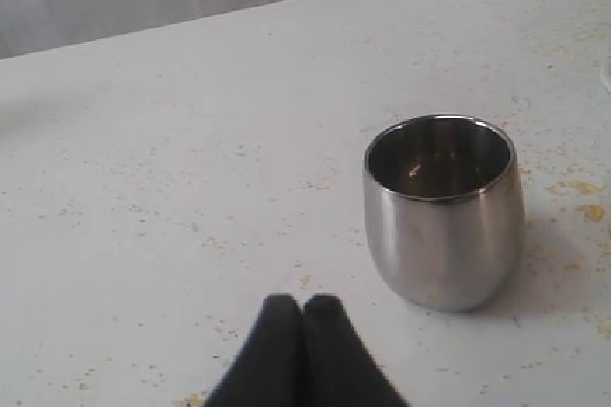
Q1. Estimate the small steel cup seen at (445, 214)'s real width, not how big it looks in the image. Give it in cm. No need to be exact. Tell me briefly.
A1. I'd say 7 centimetres.

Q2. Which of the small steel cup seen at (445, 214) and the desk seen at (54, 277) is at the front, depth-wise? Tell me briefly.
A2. The closer one is the small steel cup.

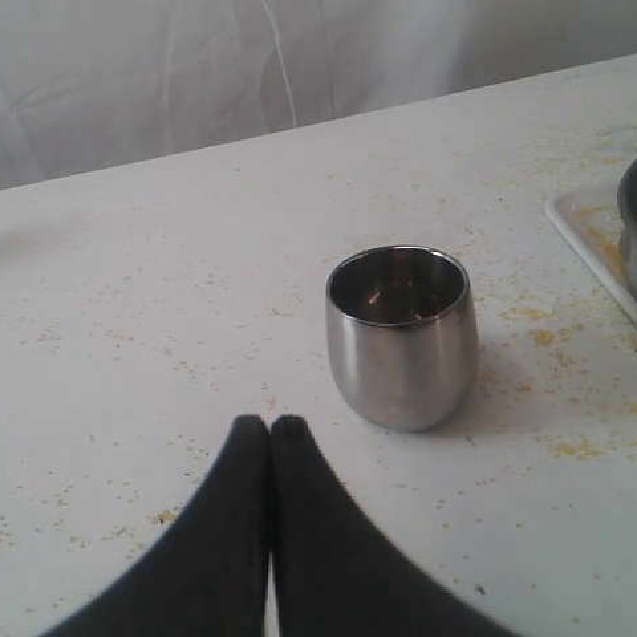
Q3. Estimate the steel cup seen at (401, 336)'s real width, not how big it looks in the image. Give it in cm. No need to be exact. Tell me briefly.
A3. I'd say 7 centimetres.

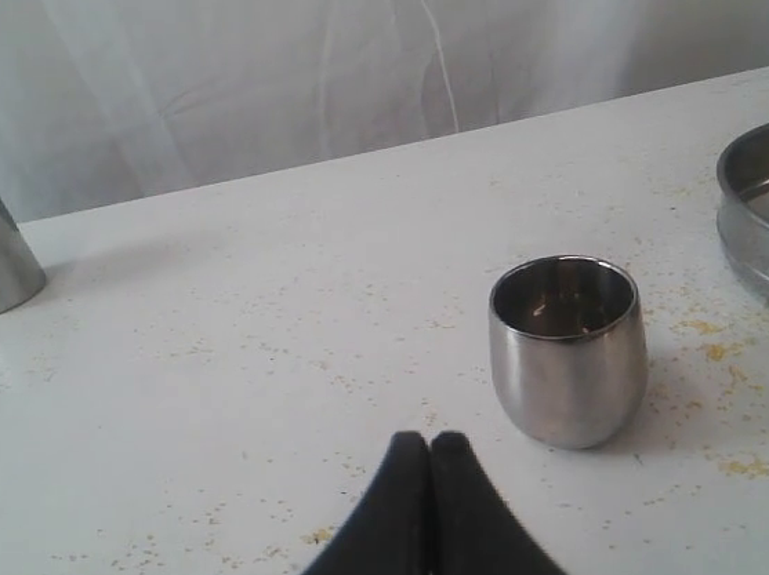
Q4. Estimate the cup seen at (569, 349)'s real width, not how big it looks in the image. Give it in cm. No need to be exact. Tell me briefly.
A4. I'd say 7 centimetres.

